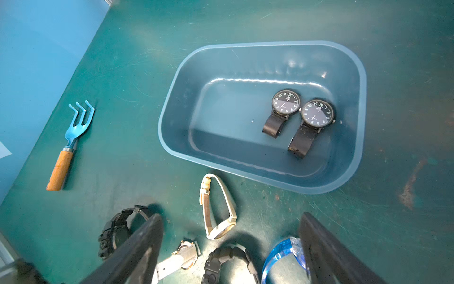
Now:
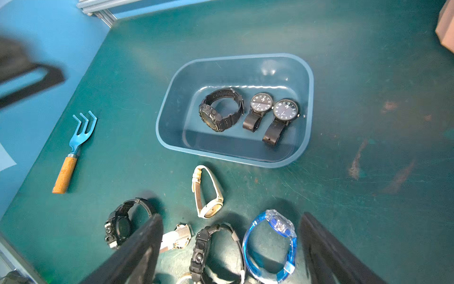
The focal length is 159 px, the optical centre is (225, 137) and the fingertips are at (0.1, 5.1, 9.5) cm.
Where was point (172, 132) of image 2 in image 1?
[177, 132]
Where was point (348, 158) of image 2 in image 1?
[399, 180]
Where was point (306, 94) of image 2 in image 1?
[351, 94]
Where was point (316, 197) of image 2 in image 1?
[354, 226]
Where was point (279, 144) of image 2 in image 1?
[308, 156]
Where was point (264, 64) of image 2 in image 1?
[293, 53]
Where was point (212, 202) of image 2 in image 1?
[225, 223]
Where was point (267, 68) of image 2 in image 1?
[296, 60]
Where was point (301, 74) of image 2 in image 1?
[345, 69]
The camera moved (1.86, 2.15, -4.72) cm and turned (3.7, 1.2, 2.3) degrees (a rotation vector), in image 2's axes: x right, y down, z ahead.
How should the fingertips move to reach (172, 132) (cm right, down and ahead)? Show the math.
Same point in image 1: (177, 132)
Lens distortion: small
Without the rotation = (177, 132) rotated by (-3.7, -1.2, -2.3) degrees = (173, 144)
Parallax in y = 144 - 132 = 12 px
Pixels from centre = 144 - 137 = 7 px
Depth = (focal length * move down - pixels from centre * move ahead) / parallax = (159 * 2.15 - 7 * (-4.72)) / 12 = (341.85 - (-33.04)) / 12 = 374.89 / 12 = 31.2 cm
Right of the camera: about -10.5 cm
Down from the camera: about -0.8 cm
From the fingertips = (right, down, depth) - fingertips = (-10.5, -0.8, 31.2) - (0.1, 5.1, 9.5) = (-10.6, -5.9, 21.7) cm
Would the fingertips close on that exact spot? no
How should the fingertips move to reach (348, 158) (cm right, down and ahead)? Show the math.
Same point in image 1: (399, 180)
Lens distortion: small
Without the rotation = (399, 180) rotated by (-3.7, -1.2, -2.3) degrees = (397, 183)
Parallax in x = 397 - 348 = 49 px
Pixels from centre = 397 - 225 = 172 px
Depth = (focal length * move right - pixels from centre * move ahead) / parallax = (159 * 1.86 - 172 * (-4.72)) / 49 = (295.74 - (-811.84)) / 49 = 1107.58 / 49 = 22.6 cm
Right of the camera = (x - centre x) * depth / focal length = (348 - 225) * 22.6 / 159 = 17.5 cm
Down from the camera = (y - centre y) * depth / focal length = (158 - 137) * 22.6 / 159 = 3.0 cm
From the fingertips = (right, down, depth) - fingertips = (17.5, 3.0, 22.6) - (0.1, 5.1, 9.5) = (17.4, -2.1, 13.1) cm
Would the fingertips close on that exact spot? no
